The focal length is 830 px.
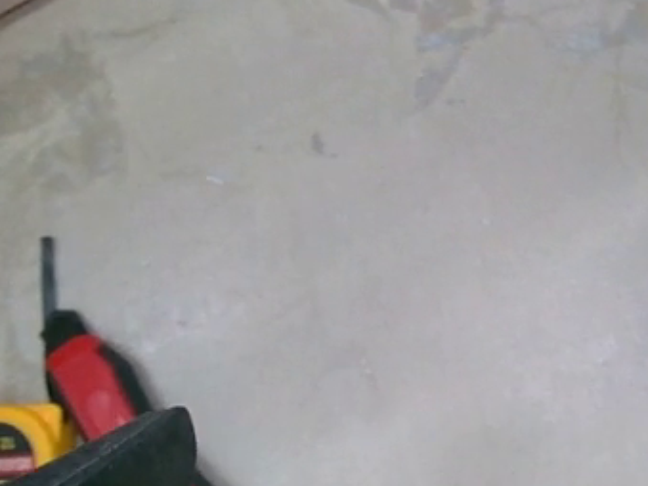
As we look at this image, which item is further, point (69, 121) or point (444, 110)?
point (69, 121)

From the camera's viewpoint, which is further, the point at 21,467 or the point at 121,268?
the point at 121,268

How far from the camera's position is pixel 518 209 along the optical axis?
0.390 meters

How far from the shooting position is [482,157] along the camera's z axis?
1.312 ft

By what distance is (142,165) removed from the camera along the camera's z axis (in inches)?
17.14

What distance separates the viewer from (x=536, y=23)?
410 millimetres

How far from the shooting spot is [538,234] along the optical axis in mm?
386

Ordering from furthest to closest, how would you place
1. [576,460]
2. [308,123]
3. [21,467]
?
[308,123], [21,467], [576,460]

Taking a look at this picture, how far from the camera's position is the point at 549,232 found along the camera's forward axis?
38.5 cm

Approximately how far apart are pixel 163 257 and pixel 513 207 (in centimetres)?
17.2

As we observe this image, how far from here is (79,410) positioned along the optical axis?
15.52 inches

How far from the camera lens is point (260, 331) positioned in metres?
0.403

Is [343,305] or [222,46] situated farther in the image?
[222,46]

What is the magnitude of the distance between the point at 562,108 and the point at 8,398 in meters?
0.301

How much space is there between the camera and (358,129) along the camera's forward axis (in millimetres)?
416

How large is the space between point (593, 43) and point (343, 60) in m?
0.126

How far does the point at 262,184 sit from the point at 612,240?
0.173 metres

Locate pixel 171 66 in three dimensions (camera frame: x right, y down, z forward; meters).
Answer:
(-0.074, -0.089, 0.445)

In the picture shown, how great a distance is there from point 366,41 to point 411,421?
19.1 centimetres

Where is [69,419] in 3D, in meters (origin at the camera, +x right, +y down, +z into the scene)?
(-0.114, 0.082, 0.402)

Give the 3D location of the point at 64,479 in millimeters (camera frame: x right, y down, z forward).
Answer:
(-33, 30, 111)

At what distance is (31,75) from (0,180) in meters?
0.057

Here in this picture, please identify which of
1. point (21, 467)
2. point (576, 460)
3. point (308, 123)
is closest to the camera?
point (576, 460)
